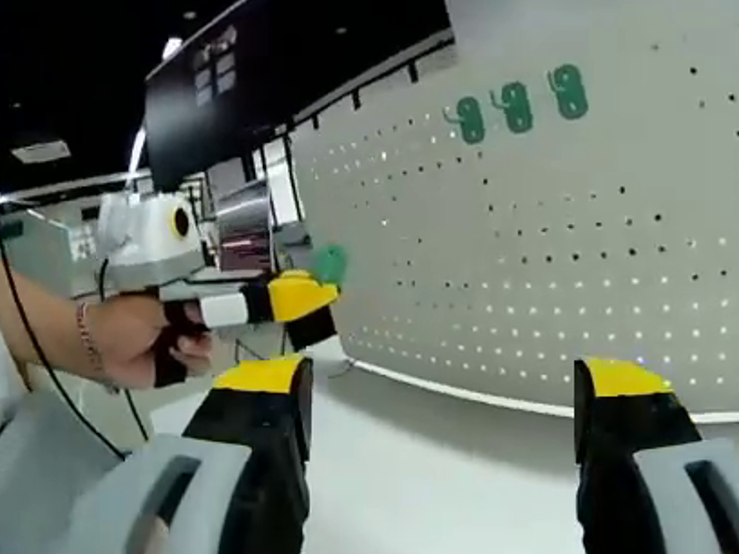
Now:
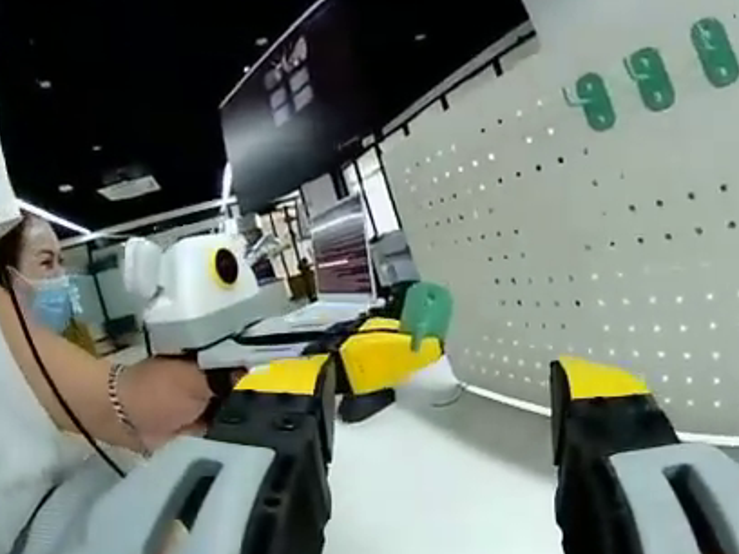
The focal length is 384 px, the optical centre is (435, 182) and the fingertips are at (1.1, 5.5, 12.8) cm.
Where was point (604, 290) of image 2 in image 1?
[486, 276]
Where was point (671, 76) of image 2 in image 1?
[533, 106]
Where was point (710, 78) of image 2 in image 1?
[562, 112]
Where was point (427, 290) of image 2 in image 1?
[328, 248]
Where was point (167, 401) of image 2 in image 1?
[129, 331]
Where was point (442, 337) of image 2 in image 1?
[339, 286]
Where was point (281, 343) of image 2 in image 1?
[222, 283]
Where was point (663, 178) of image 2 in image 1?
[539, 186]
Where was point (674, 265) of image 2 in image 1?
[545, 258]
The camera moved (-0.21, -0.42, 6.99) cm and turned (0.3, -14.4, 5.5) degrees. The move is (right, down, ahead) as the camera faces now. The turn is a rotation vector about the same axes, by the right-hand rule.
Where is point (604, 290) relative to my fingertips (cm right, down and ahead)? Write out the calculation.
Match in image 1: (486, 276)
Lens distortion: too large to triangulate
Estimated depth ≈ 29.7 cm
Right of the camera ≈ 14.4 cm
Down from the camera ≈ 9.3 cm
Offset = (right, down, depth) − fingertips = (14.4, 9.3, 29.7) − (1.1, 5.5, 12.8) = (13.3, 3.8, 16.9) cm
Would closing now pinch that exact spot? no
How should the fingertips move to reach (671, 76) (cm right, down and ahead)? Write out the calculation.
Match in image 1: (533, 106)
Lens distortion: too large to triangulate
Estimated depth ≈ 21.6 cm
Right of the camera ≈ 15.8 cm
Down from the camera ≈ -7.1 cm
Offset = (right, down, depth) − fingertips = (15.8, -7.1, 21.6) − (1.1, 5.5, 12.8) = (14.7, -12.6, 8.8) cm
Would closing now pinch that exact spot? no
